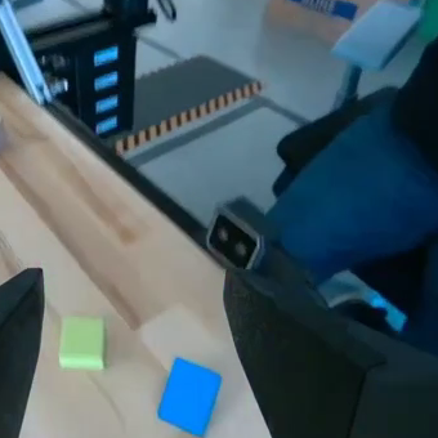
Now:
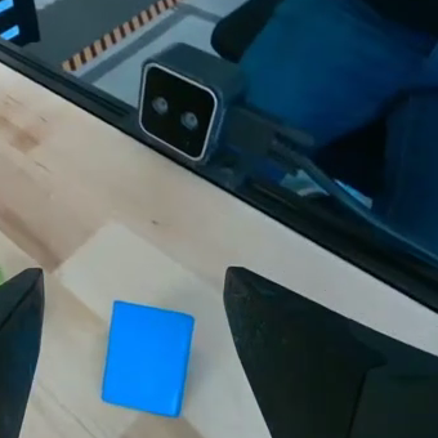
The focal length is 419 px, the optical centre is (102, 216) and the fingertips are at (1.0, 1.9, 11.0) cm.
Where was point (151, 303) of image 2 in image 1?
[198, 362]
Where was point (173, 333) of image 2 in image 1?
[208, 383]
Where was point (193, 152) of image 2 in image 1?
[240, 268]
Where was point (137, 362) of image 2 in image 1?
[183, 397]
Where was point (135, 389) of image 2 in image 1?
[179, 413]
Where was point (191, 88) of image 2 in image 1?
[243, 232]
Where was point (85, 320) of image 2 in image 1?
[154, 366]
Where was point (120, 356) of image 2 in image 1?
[174, 391]
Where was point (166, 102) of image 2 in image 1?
[227, 233]
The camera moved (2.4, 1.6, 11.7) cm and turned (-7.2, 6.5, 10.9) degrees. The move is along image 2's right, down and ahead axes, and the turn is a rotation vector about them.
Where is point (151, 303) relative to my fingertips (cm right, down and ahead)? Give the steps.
In image 1: (198, 362)
Lens distortion: small
Without the rotation = (198, 362) rotated by (7.2, -6.5, -10.9) degrees = (166, 288)
Disparity in x = 166 − 151 = 15 px
Pixels from centre = 166 − 102 = 64 px
Depth = (focal length × move right − pixels from centre × move ahead) / disparity = (419 × 2.4 − 64 × 11.7) / 15 = (1005.6 − 748.8) / 15 = 256.8 / 15 = 17.1 cm
Right of the camera = (x − centre x) × depth / focal length = (151 − 102) × 17.1 / 419 = 2.0 cm
Down from the camera = (y − centre y) × depth / focal length = (303 − 216) × 17.1 / 419 = 3.6 cm
From the fingertips = (right, down, depth) − fingertips = (2.0, 3.6, 17.1) − (1.0, 1.9, 11.0) = (1.0, 1.7, 6.1) cm
If I closed now, would that point be between the fingertips? no
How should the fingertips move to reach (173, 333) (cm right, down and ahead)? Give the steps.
In image 1: (208, 383)
Lens distortion: small, but the point shifts too little to triangulate reliably
Depth by eye ≈ 14.8 cm
Right of the camera = (x − centre x) × depth / focal length = (173 − 102) × 14.8 / 419 = 2.5 cm
Down from the camera = (y − centre y) × depth / focal length = (333 − 216) × 14.8 / 419 = 4.1 cm
From the fingertips = (right, down, depth) − fingertips = (2.5, 4.1, 14.8) − (1.0, 1.9, 11.0) = (1.5, 2.2, 3.8) cm
If I closed now, would that point be between the fingertips? no
